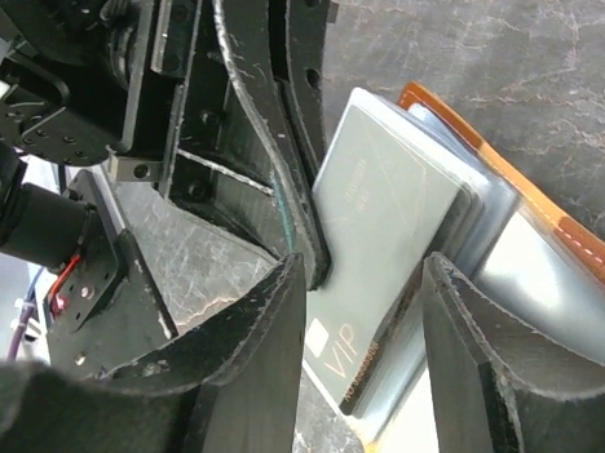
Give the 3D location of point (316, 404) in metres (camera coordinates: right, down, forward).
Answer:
(0.008, 0.085, 0.273)

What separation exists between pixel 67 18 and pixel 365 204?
0.18 m

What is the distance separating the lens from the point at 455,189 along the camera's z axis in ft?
0.46

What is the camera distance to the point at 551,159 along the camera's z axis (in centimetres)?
22.8

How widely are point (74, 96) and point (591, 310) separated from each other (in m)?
0.28

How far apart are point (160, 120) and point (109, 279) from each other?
257 mm

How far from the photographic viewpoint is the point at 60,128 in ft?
1.03

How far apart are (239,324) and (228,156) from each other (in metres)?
0.14

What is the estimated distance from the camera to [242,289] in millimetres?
348

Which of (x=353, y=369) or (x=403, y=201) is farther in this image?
(x=353, y=369)

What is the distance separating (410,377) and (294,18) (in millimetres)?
137

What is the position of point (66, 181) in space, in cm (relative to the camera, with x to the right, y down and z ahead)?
(-24.9, -4.9, 62.9)

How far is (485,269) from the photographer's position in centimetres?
13.9

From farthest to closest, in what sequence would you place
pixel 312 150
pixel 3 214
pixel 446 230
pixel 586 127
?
pixel 3 214 > pixel 586 127 > pixel 312 150 > pixel 446 230

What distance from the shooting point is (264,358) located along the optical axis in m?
0.09

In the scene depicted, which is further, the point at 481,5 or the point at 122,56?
the point at 481,5

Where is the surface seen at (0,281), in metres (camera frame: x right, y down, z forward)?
(-0.323, 0.059, 0.648)

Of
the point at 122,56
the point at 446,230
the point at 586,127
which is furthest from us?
the point at 122,56

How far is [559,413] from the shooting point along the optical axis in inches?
1.73

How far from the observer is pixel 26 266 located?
0.61 meters

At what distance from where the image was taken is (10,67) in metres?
0.29

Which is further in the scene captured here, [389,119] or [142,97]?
[142,97]

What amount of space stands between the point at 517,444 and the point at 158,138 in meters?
0.21
